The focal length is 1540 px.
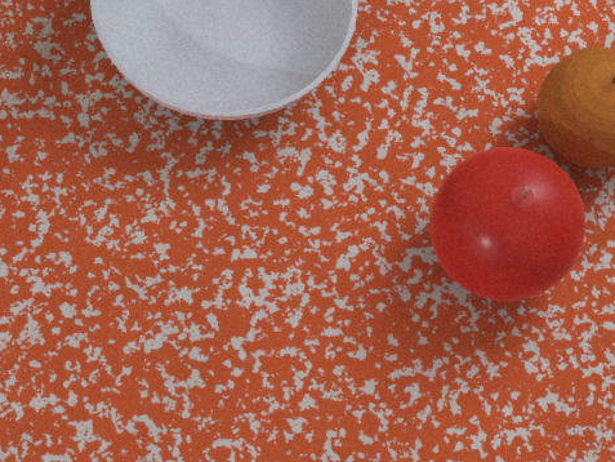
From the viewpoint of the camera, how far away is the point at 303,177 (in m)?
0.868

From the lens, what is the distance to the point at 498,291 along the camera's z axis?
2.644 feet

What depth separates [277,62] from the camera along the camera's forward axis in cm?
88.8

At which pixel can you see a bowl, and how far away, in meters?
(223, 0), 0.901 meters

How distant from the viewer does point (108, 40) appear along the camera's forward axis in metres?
0.853

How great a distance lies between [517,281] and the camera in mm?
798

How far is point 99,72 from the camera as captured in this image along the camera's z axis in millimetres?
881

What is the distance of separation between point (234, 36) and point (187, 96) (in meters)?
0.050

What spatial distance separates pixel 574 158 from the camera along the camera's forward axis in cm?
85.5

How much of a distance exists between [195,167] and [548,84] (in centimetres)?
20.1

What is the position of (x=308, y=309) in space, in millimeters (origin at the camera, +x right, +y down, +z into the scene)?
(1, 42, 839)

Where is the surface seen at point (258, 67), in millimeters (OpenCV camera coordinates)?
(-28, -94, 886)

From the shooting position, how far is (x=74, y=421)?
31.66 inches
